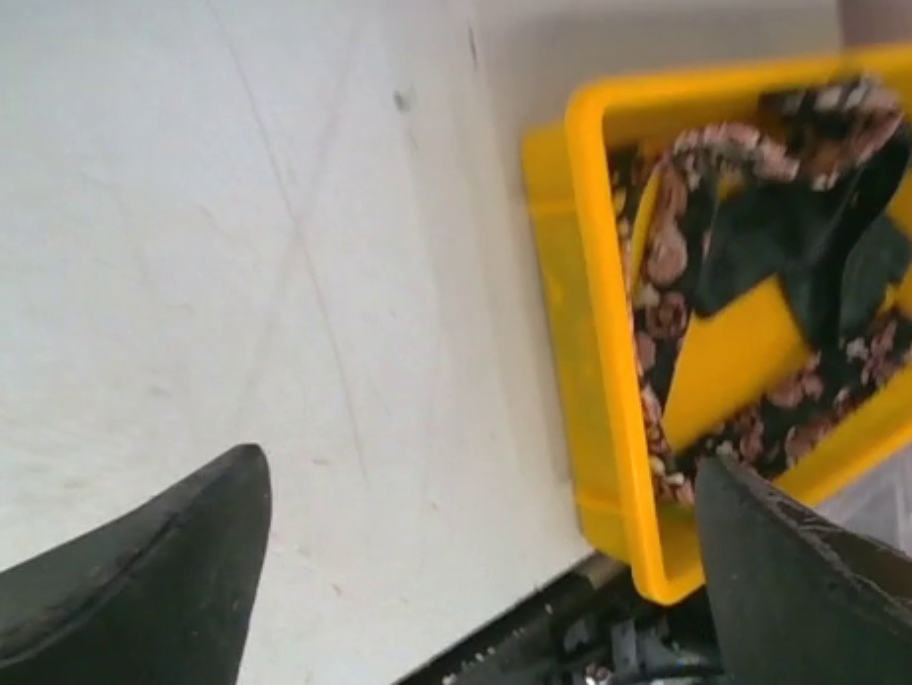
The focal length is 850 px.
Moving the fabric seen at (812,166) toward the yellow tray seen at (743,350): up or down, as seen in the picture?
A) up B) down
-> B)
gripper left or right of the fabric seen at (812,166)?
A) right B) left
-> B)
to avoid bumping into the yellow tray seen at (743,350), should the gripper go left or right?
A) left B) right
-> A)
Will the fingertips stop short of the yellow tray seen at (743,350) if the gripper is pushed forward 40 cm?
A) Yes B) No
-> B)
